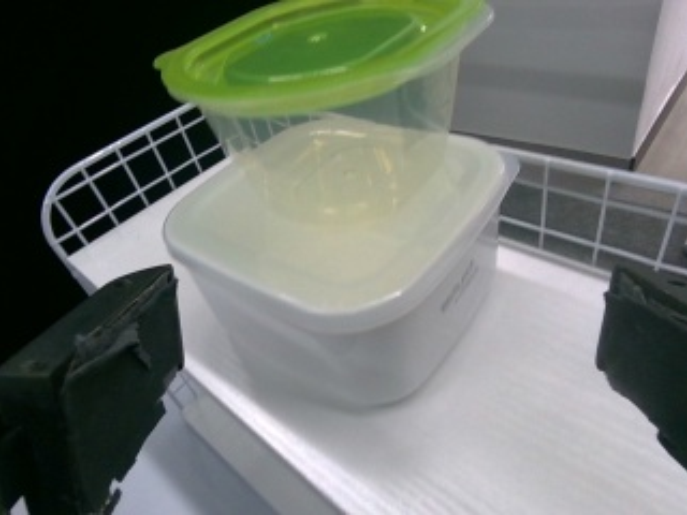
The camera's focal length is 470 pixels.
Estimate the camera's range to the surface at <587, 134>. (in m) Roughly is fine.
1.59 m
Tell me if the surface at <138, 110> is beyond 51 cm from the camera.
Yes
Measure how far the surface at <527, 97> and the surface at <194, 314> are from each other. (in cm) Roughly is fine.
169 cm
